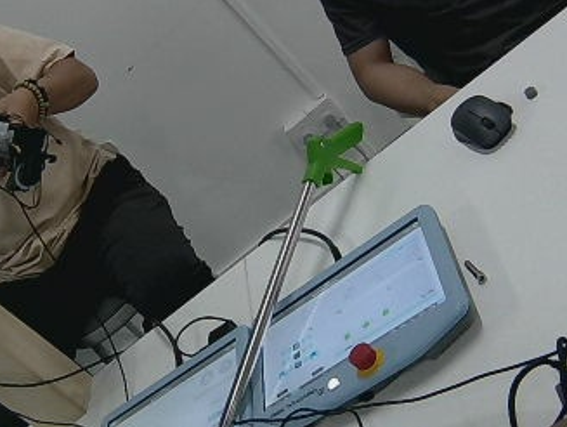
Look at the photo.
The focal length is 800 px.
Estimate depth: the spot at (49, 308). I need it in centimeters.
164 cm

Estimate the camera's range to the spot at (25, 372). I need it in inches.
51 in

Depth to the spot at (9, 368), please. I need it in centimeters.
129 cm

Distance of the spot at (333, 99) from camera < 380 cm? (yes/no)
Yes

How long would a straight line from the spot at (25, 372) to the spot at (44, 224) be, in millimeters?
388 mm

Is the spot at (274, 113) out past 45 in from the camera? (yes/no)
Yes

